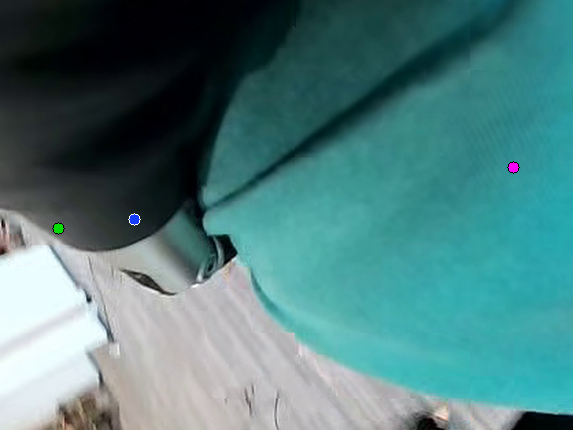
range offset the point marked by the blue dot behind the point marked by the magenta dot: 1 in
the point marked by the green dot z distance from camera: 4 in
